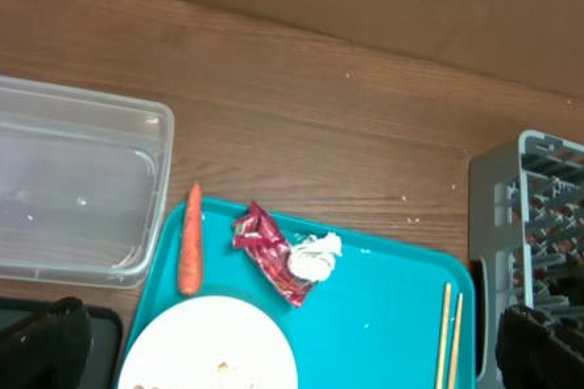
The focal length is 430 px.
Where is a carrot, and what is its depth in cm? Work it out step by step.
Position in the image: (190, 272)
Edge pixels: (190, 191), (190, 294)
Span in the image = 294 - 191 = 103 px
Actual span ≈ 11.8 cm
Depth = focal length · actual span / span in the image = 430 · 11.8 / 103 = 49.3 cm
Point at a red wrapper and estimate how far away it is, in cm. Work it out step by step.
Position in the image: (260, 239)
Edge pixels: (239, 219), (310, 289)
Span in the image = √((310 - 239)² + (289 - 219)²) = 100 px
Actual span ≈ 12.0 cm
Depth = focal length · actual span / span in the image = 430 · 12.0 / 100 = 51.6 cm
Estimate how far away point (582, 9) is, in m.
0.59
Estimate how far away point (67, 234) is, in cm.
48.9
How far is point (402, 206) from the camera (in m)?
0.61
